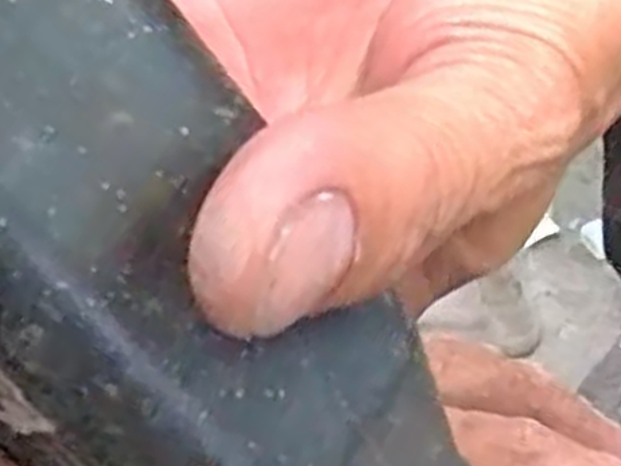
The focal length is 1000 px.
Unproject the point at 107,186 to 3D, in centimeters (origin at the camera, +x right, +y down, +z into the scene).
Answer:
(-2.1, -0.5, 10.8)

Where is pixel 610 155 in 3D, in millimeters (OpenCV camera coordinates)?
(209, -53, 678)

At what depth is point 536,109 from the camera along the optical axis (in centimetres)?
13.0

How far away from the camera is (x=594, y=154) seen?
96.1 cm

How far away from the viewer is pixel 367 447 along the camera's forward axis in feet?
0.417

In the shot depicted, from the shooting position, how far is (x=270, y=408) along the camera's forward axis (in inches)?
4.68

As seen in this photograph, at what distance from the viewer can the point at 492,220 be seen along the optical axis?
0.159 metres

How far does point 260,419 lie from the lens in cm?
11.8

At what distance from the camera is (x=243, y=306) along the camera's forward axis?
98mm

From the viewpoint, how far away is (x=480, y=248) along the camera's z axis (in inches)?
6.41

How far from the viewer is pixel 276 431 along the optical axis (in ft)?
0.392
